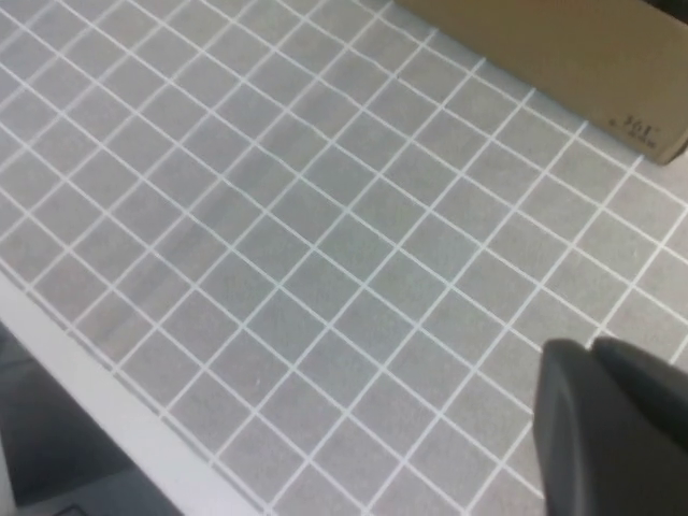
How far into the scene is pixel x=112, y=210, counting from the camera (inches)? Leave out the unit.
19.7
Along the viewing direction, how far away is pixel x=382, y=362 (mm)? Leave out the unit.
443
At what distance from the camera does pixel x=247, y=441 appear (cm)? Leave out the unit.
43.0
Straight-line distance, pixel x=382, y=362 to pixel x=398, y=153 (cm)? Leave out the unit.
16.6
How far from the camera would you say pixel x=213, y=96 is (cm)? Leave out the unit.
53.3
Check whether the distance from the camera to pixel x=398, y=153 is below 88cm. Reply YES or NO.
YES.
